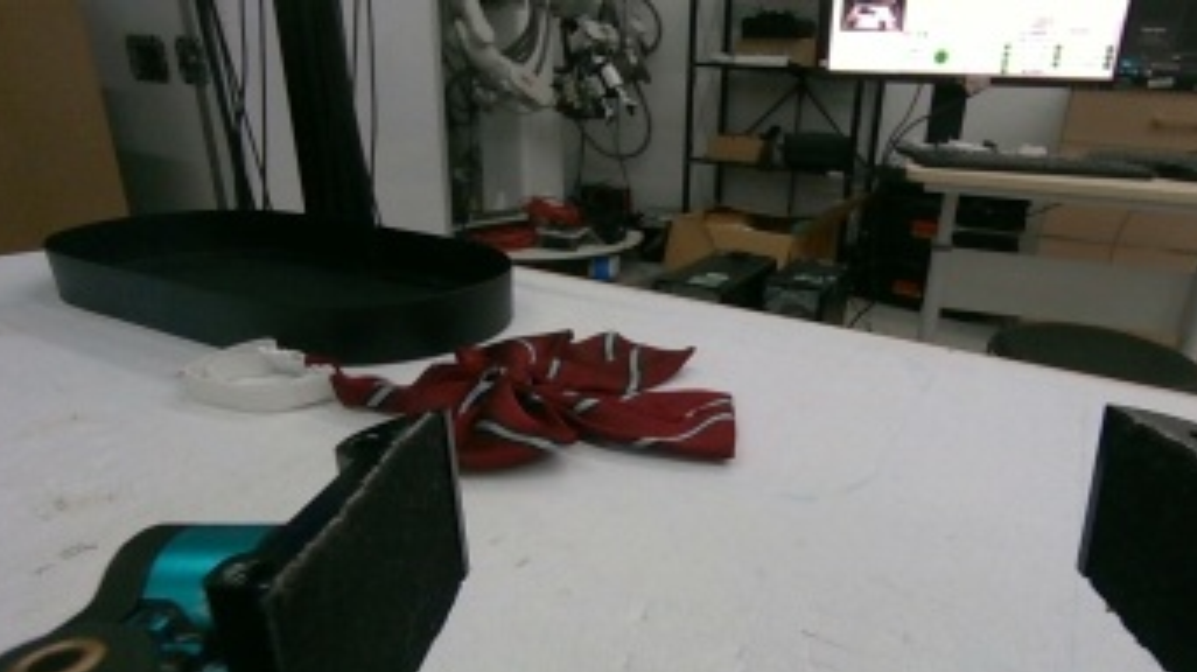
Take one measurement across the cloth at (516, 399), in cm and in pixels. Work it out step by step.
Actual size ≈ 14.3 cm
Edge pixels: (363, 407), (705, 390)
Apparent size = √((705 - 363)² + (407 - 390)²) = 342 px
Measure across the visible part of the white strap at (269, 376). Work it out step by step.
Actual size ≈ 6.3 cm
Edge pixels: (183, 376), (327, 376)
Apparent size = 327 - 183 = 144 px
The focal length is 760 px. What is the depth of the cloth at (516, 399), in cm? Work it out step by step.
Distance from the camera = focal length × actual size / apparent size = 760 × 14.3 / 342 = 31.8 cm
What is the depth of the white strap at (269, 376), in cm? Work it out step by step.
Distance from the camera = focal length × actual size / apparent size = 760 × 6.3 / 144 = 33.2 cm
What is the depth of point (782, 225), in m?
2.858
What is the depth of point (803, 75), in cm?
311.2
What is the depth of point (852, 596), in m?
0.216
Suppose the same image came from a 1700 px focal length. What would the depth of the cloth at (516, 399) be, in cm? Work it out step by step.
Distance from the camera = focal length × actual size / apparent size = 1700 × 14.3 / 342 = 71.1 cm
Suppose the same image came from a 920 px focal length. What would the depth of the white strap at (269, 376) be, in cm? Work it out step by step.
Distance from the camera = focal length × actual size / apparent size = 920 × 6.3 / 144 = 40.2 cm
